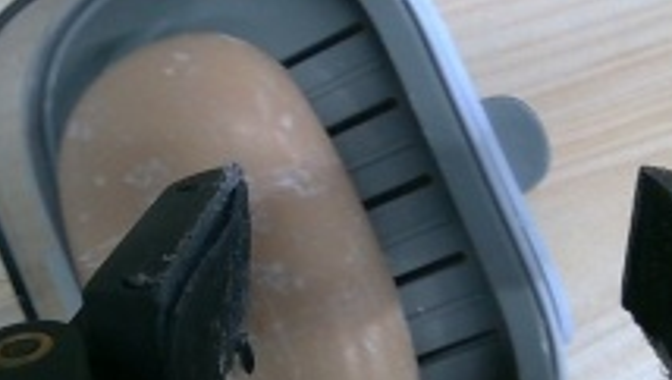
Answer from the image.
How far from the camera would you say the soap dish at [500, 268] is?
Roughly 0.118 m
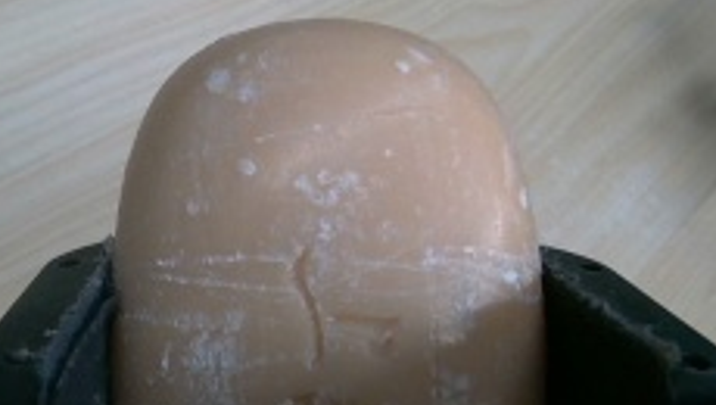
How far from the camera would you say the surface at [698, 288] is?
Roughly 0.388 m
